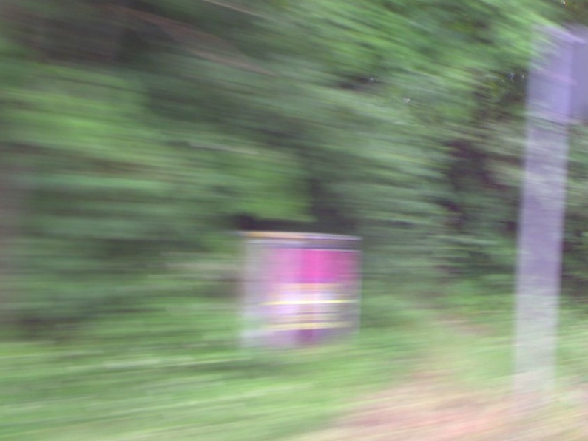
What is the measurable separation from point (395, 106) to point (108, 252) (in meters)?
2.57

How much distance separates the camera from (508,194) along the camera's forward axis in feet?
28.0

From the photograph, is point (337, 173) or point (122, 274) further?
point (337, 173)

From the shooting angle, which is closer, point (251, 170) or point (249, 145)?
point (251, 170)

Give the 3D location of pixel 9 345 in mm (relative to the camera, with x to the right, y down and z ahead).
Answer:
(-1614, 690, 4210)

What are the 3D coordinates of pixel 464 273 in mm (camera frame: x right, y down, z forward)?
(2158, 645, 9202)

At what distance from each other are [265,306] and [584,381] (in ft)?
9.66

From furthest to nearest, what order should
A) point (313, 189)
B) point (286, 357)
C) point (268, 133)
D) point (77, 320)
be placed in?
point (313, 189) > point (268, 133) > point (286, 357) > point (77, 320)

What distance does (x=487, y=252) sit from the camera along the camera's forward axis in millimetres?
8799

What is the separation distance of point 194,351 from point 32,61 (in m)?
1.91

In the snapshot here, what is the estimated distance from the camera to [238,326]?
457cm

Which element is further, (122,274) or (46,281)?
(122,274)

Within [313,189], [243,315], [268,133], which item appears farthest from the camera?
[313,189]

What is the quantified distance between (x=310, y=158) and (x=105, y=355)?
2.57 meters

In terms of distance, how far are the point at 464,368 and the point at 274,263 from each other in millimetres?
1603

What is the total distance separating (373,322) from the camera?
6189 mm

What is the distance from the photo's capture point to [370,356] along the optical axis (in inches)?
222

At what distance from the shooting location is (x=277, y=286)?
5.51 meters

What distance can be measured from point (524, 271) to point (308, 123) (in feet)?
16.7

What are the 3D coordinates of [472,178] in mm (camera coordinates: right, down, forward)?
(2330, -522, 9546)

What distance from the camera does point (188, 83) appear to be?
4996 millimetres

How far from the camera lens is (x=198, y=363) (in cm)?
458

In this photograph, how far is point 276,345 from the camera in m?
5.49
